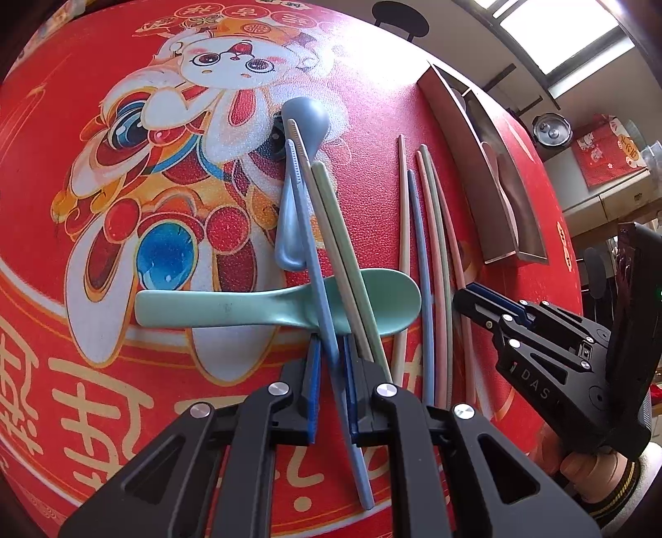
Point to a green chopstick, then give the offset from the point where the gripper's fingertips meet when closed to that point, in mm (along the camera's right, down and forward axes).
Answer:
[343,257], offset (7, -44, -7)

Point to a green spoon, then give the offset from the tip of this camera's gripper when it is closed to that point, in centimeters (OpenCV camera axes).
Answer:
(232, 306), offset (-4.0, -2.2, -3.0)

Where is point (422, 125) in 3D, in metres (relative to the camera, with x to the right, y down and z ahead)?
(0.102, -0.163, 0.229)

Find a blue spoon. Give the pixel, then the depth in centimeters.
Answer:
(304, 120), 14.6 centimeters

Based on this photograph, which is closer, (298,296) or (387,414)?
(387,414)

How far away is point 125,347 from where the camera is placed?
0.092 m

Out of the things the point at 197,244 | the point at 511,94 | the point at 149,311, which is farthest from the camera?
the point at 511,94

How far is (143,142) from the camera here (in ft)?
0.382

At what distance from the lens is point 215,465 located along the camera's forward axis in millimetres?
56

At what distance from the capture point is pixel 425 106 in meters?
0.249

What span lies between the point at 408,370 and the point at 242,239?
0.415 feet

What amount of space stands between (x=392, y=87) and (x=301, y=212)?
0.763 feet

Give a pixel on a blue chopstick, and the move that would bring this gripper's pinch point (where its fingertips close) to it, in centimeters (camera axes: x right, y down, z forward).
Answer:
[314,265], offset (-0.7, -4.0, -0.9)

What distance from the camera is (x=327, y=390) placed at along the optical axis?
0.127 m

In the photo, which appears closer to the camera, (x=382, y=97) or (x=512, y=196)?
(x=382, y=97)

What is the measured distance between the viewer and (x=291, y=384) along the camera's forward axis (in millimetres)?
85

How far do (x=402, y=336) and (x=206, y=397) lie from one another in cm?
11.6

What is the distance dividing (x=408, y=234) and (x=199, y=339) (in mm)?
146

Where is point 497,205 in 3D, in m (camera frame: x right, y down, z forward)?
(0.148, -0.062, 0.183)

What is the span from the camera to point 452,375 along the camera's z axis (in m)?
0.162

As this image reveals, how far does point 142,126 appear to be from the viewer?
117 millimetres
